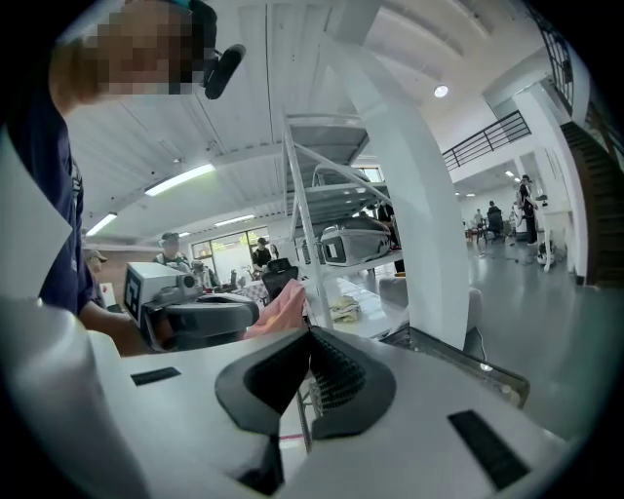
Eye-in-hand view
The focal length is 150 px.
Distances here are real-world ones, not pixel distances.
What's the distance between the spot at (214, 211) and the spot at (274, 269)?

Estimated: 2820 mm.

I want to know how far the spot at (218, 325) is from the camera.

The spot at (218, 325) sits about 123 mm away.

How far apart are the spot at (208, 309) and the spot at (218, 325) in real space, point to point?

About 19 mm.

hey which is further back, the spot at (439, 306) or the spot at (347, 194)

That's the spot at (347, 194).

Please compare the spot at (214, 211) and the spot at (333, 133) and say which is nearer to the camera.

The spot at (333, 133) is closest.

